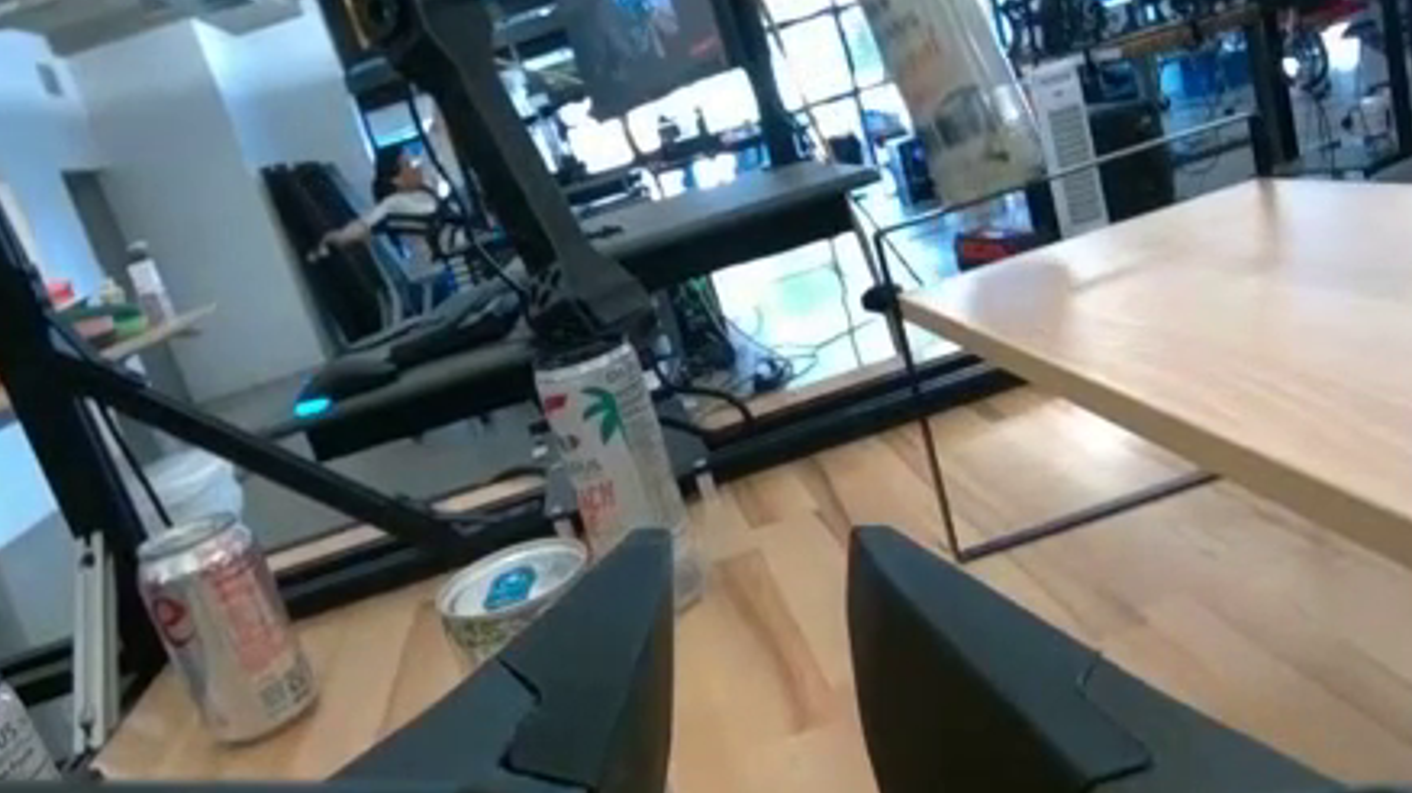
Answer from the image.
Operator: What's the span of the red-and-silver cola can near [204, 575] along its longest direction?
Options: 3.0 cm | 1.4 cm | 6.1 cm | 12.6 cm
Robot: 12.6 cm
